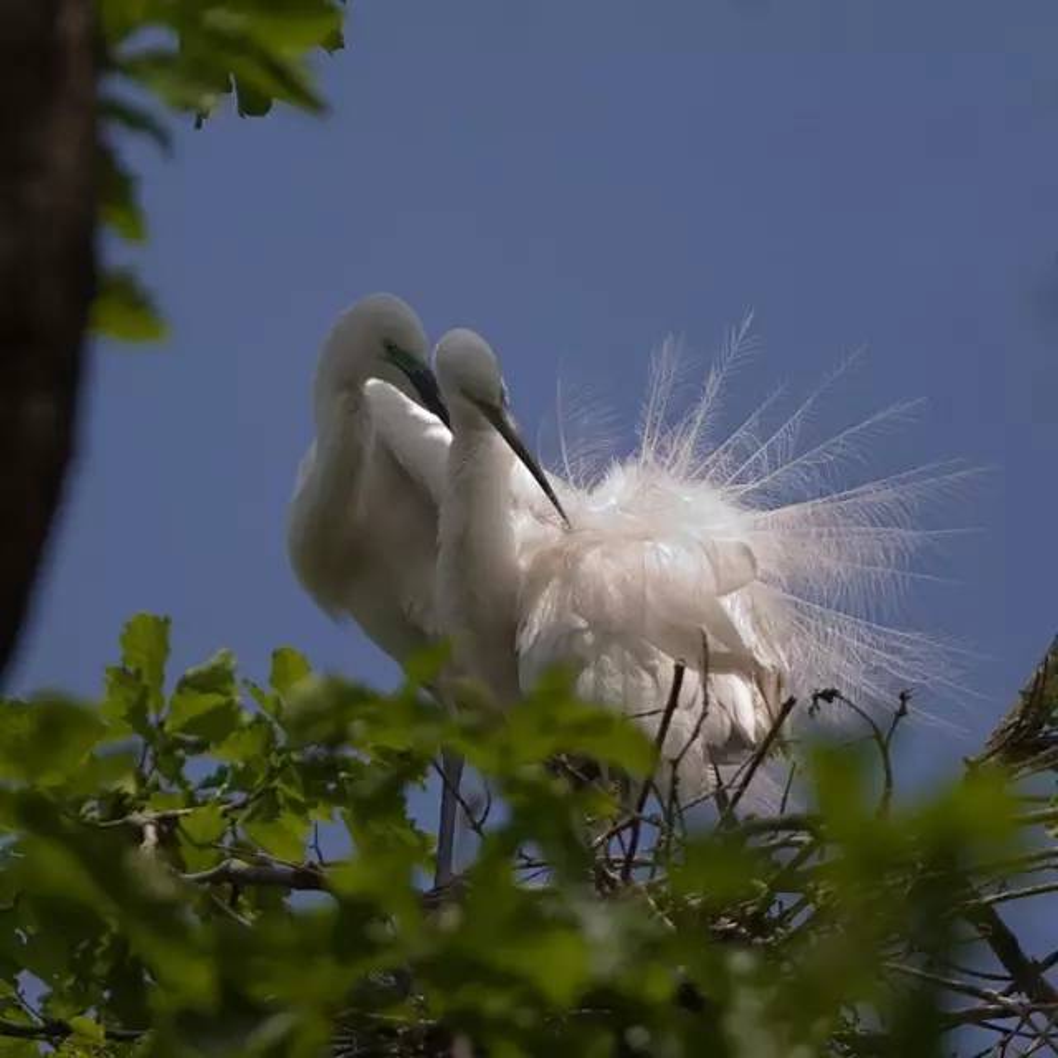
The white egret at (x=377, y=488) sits 3.69 meters from the camera.
